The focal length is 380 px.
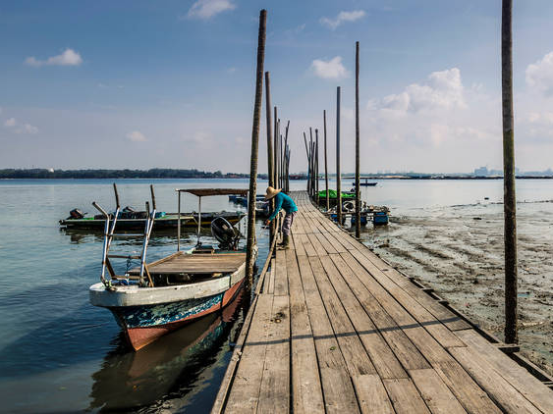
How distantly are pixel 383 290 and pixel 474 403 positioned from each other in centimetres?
361

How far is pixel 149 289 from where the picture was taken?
6924 millimetres

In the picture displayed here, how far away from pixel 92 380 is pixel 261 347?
4.35m

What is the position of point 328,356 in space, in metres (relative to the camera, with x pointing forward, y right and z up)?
(4.21, 0.58, -1.67)

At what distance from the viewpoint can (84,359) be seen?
799 cm

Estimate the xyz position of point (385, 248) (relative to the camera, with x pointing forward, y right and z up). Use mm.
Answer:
(17361, 5060, -1939)

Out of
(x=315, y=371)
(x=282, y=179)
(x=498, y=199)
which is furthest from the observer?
(x=498, y=199)

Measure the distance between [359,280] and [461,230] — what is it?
1821cm

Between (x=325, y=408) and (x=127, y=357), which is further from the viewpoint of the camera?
(x=127, y=357)

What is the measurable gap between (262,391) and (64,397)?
4.85m

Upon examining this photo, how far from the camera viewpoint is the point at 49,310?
11.3m

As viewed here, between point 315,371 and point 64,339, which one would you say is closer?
point 315,371

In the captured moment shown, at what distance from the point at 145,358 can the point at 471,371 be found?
19.9ft

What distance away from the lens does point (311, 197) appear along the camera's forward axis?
3883 centimetres

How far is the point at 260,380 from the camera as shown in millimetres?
3787

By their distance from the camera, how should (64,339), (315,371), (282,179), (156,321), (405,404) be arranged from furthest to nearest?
(282,179) > (64,339) > (156,321) > (315,371) > (405,404)

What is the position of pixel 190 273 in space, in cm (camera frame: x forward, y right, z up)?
(885, -197, -152)

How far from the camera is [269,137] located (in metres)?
14.1

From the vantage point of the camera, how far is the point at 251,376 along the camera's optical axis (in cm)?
387

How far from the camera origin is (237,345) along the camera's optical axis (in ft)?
15.1

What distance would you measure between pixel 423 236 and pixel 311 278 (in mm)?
14802

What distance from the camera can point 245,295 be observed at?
7.81m

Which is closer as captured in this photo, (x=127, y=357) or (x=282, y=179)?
(x=127, y=357)
